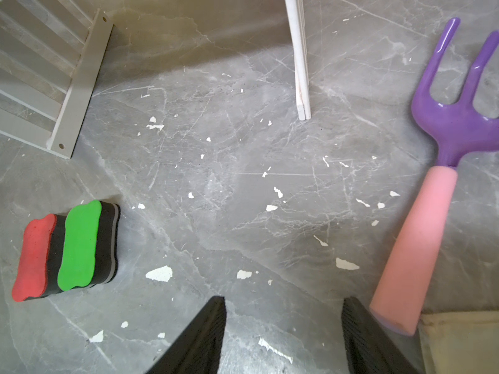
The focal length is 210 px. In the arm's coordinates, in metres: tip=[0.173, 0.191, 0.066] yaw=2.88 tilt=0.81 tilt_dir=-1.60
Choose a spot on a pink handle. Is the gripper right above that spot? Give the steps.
Pink handle: at (397, 303)
Where the gripper would land: (300, 290)
Error right in the picture ≈ 0.060 m
Error up in the picture ≈ -0.003 m
Picture right, in the arm's axes = (cos(yaw), sin(yaw)) = (cos(2.88), sin(2.88)) = (-0.966, 0.259)
Picture up, in the arm's axes = (-sin(yaw), cos(yaw)) = (-0.259, -0.966)
Move = error right · picture right + error up · picture up = 0.060 · (-0.966, 0.259) + (-0.003) · (-0.259, -0.966) = (-0.057, 0.018) m
Target = tip + move = (0.173, 0.191) + (-0.057, 0.018) = (0.116, 0.209) m
Distance to move = √((-0.057)² + 0.018²) = 0.060 m
Lined up (within 0.02 m)? 0.060 ≥ 0.02, so no
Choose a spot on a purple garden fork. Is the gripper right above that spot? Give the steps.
Purple garden fork: at (463, 131)
Where the gripper would land: (300, 290)
Error right in the picture ≈ 0.122 m
Error up in the picture ≈ 0.103 m
Picture right, in the arm's axes = (cos(yaw), sin(yaw)) = (cos(2.88), sin(2.88)) = (-0.966, 0.259)
Picture up, in the arm's axes = (-sin(yaw), cos(yaw)) = (-0.259, -0.966)
Move = error right · picture right + error up · picture up = 0.122 · (-0.966, 0.259) + 0.103 · (-0.259, -0.966) = (-0.145, -0.068) m
Target = tip + move = (0.173, 0.191) + (-0.145, -0.068) = (0.028, 0.123) m
Distance to move = √((-0.145)² + (-0.068)²) = 0.160 m
Lined up (within 0.02 m)? 0.160 ≥ 0.02, so no
